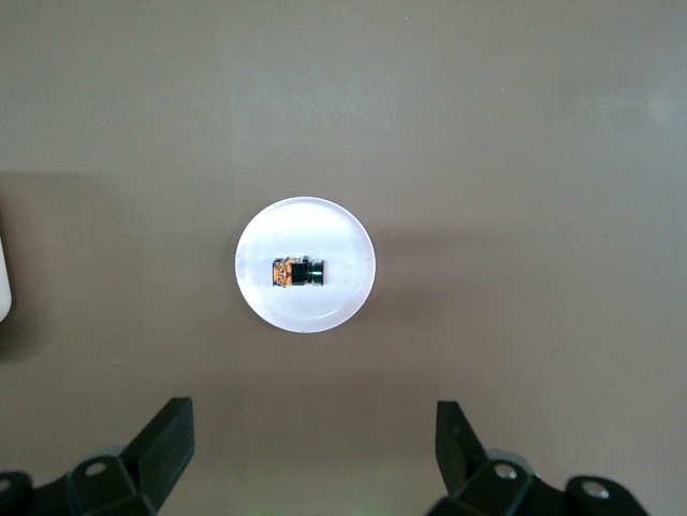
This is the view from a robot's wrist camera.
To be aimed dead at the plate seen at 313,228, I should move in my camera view up.
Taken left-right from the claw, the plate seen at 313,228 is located 3 cm left.
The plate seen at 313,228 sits 56 cm from the camera.
